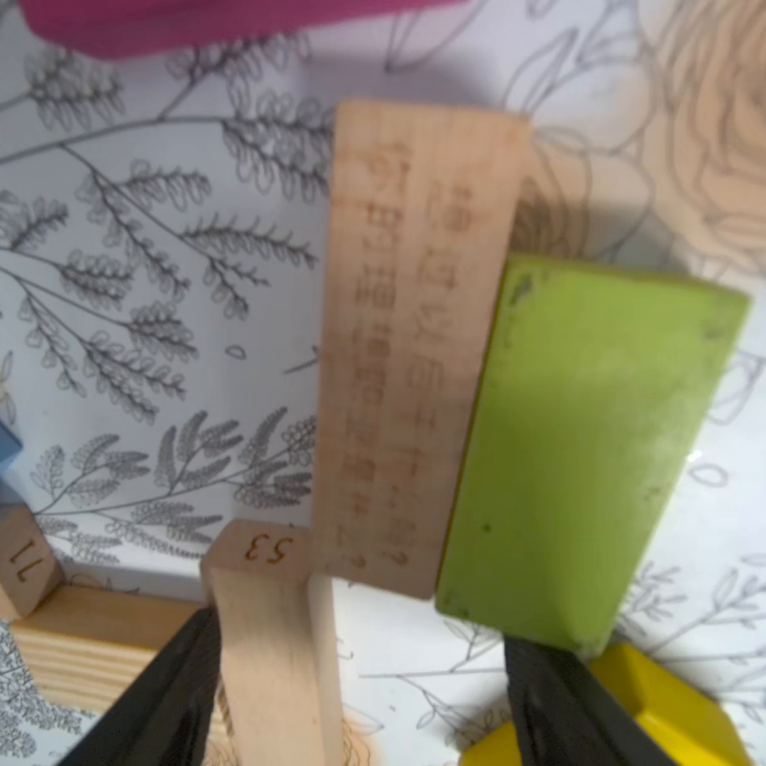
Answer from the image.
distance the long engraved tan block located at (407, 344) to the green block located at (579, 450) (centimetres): 3
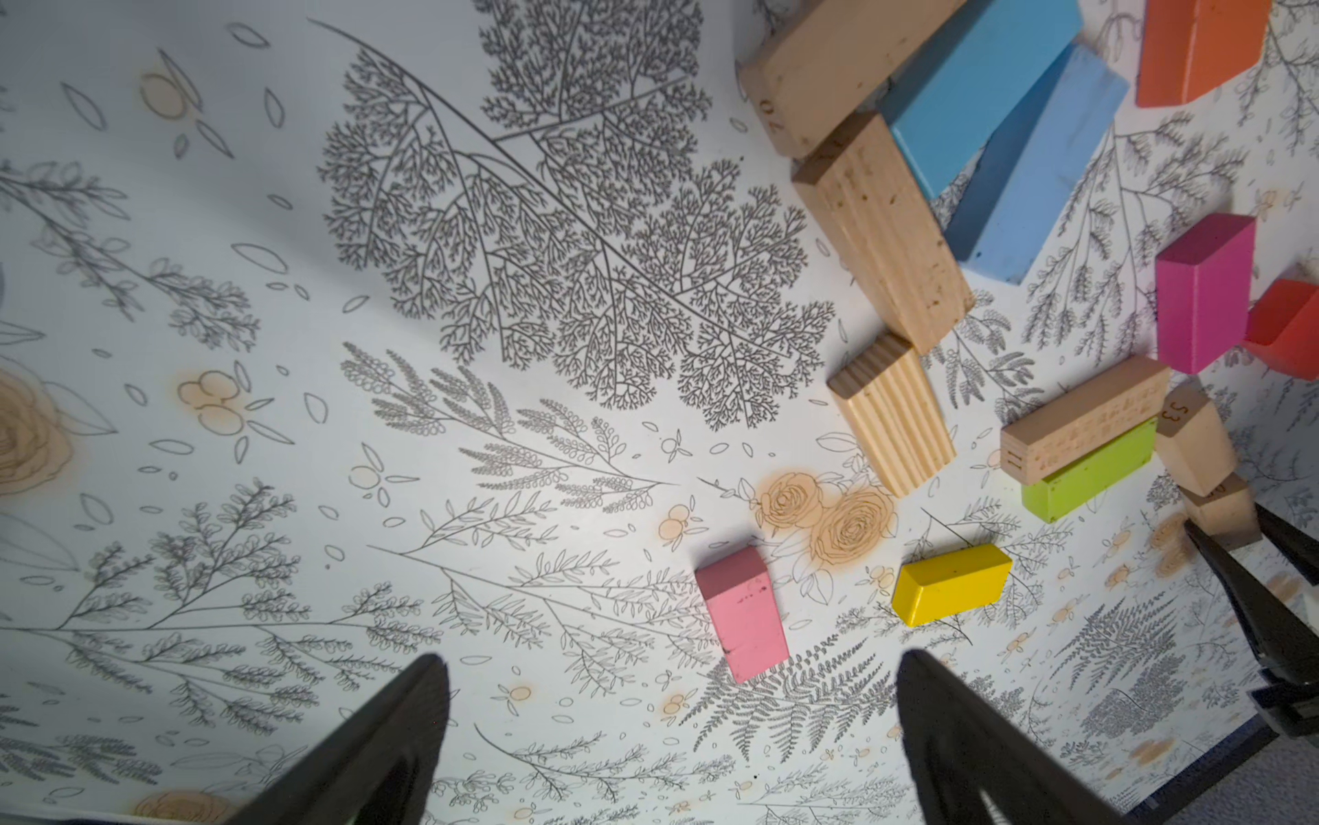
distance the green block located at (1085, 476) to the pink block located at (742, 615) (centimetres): 18
